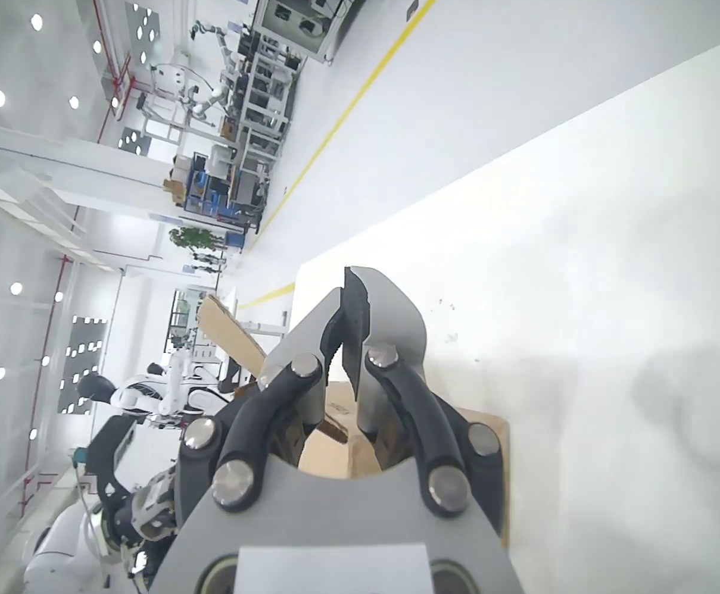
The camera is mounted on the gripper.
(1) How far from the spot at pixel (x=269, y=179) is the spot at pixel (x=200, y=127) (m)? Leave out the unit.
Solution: 1.67
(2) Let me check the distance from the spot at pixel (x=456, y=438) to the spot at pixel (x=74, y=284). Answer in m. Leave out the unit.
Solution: 8.64
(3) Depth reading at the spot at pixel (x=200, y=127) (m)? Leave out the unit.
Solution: 5.16
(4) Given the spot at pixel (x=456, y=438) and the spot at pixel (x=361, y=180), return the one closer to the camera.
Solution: spot at pixel (x=456, y=438)
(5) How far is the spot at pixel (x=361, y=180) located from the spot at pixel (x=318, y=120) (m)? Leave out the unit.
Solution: 1.67
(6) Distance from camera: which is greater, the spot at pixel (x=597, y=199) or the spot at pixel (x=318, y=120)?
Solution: spot at pixel (x=318, y=120)
